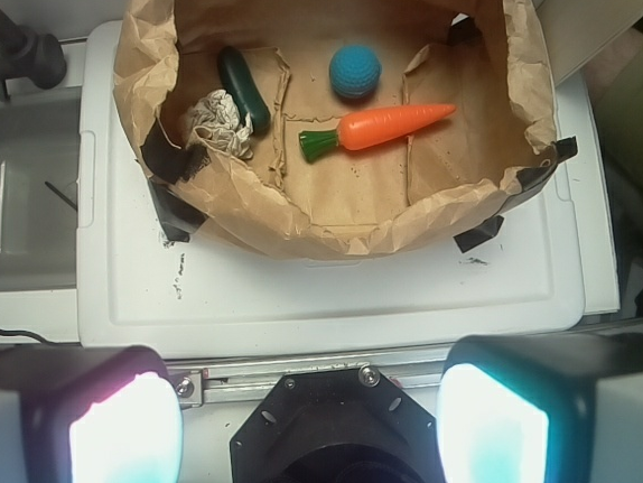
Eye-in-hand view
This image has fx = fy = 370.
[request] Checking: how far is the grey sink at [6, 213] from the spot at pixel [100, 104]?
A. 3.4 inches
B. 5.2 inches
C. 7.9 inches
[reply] B
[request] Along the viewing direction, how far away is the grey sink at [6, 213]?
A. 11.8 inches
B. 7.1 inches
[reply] A
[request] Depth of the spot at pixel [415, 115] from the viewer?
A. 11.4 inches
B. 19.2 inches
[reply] A
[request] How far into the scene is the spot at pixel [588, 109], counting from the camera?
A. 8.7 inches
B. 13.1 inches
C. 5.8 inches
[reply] B
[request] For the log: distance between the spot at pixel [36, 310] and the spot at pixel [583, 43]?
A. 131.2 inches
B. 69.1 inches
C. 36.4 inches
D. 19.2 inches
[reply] D
